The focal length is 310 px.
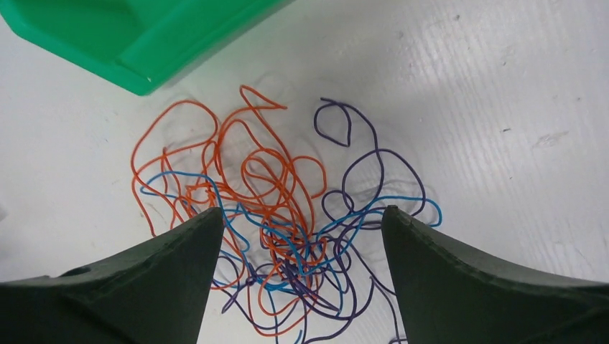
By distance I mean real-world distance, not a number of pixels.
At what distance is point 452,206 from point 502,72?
8.6 centimetres

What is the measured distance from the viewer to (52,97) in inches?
9.94

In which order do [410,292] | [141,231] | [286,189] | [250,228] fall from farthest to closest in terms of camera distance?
[141,231], [250,228], [286,189], [410,292]

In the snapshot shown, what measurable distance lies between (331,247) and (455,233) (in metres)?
0.089

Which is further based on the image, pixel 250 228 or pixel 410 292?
pixel 250 228

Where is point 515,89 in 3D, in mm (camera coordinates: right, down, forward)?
(122, -47, 171)

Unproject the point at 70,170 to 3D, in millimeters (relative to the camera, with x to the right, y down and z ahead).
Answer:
(-206, -1, 276)

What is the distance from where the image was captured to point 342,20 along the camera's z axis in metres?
0.181

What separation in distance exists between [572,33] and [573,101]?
0.036 meters

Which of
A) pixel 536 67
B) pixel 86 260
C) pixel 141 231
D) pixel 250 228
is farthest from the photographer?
pixel 86 260

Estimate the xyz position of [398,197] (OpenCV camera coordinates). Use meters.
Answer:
(0.067, 0.017, 0.210)

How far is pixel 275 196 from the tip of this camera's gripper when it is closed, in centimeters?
8.6

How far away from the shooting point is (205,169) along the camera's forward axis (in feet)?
0.788

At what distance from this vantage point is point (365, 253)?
0.763 feet

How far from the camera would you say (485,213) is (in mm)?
200

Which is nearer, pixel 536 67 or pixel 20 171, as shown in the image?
pixel 536 67

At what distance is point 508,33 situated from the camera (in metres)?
0.163

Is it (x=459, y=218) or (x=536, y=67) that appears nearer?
(x=536, y=67)

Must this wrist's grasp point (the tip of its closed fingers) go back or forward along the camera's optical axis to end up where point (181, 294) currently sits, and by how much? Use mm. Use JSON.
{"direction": "back", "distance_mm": 52}

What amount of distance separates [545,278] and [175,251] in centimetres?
9.5

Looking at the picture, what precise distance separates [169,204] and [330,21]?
0.192 metres

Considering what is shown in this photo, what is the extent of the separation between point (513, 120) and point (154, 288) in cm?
19.8

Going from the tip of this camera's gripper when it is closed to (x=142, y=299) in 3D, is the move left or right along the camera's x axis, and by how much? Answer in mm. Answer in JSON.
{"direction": "left", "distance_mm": 37}

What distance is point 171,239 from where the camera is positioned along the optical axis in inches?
3.91

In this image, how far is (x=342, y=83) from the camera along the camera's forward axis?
0.634ft

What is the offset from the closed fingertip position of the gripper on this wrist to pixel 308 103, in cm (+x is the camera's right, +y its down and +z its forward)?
(0.6, -6.3, 5.4)

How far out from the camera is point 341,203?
22.2 cm
